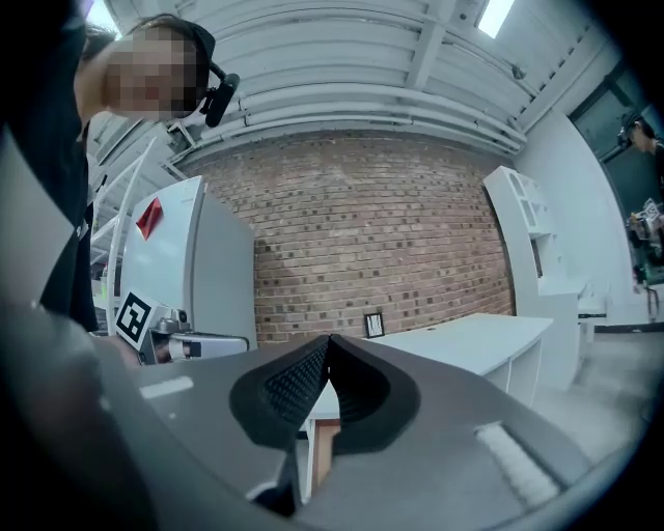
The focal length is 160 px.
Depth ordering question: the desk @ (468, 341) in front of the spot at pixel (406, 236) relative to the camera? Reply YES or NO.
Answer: YES
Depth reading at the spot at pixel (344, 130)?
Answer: 129.6 centimeters
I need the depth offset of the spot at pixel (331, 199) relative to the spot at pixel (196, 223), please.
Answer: 65.9 centimeters
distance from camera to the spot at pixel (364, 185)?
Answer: 115.0 centimeters
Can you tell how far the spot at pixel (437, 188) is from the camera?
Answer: 115.6 centimeters
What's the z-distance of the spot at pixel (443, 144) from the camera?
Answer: 128.8 centimeters
